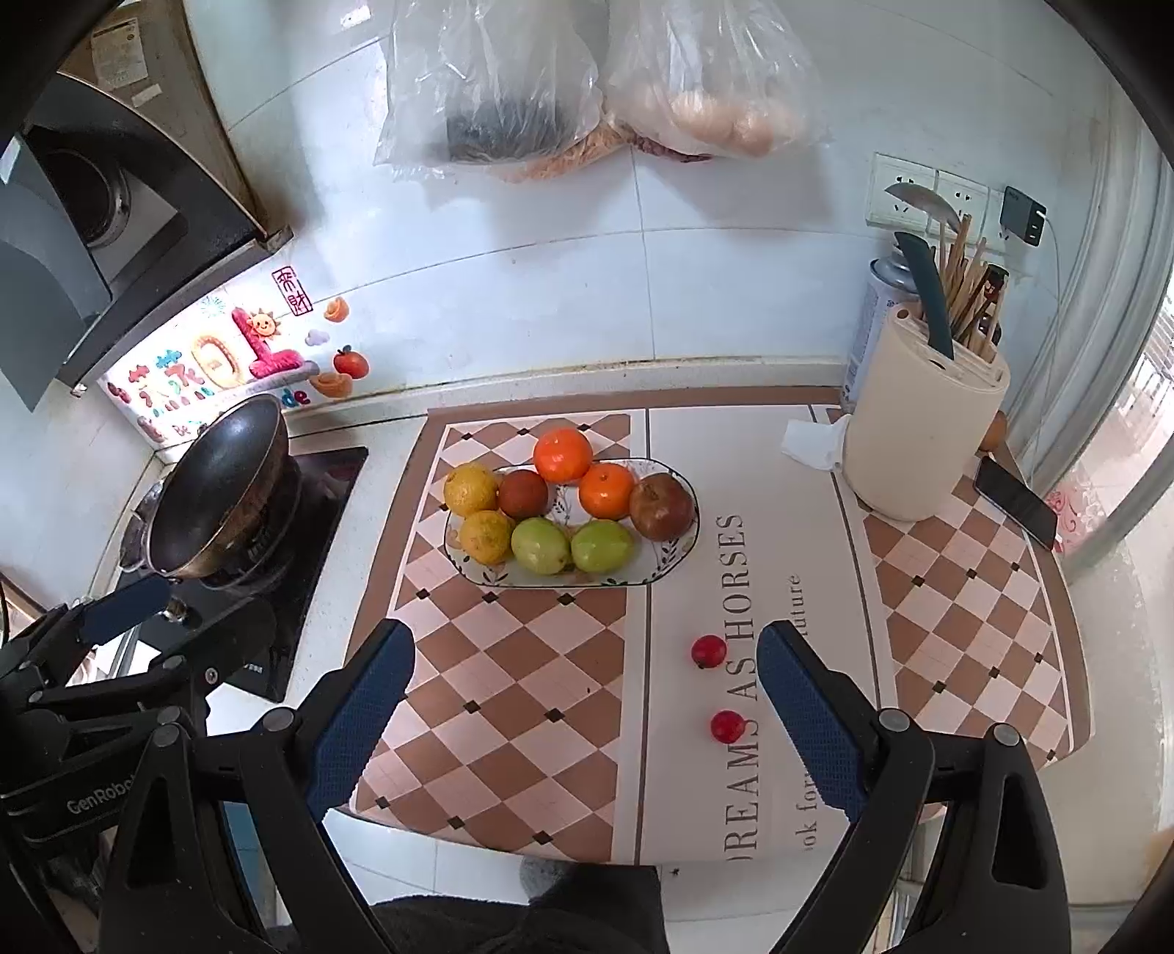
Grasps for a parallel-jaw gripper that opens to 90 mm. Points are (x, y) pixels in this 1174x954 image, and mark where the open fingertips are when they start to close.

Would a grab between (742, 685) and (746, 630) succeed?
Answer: No

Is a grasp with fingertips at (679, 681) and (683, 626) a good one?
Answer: No

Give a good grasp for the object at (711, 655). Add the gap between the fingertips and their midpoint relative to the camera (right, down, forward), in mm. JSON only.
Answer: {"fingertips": [[681, 647], [734, 662]], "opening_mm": 53, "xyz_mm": [115, 146, 396]}

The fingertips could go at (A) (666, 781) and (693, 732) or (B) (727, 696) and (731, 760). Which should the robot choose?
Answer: B

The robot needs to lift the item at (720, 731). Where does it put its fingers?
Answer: [[707, 708], [743, 748]]

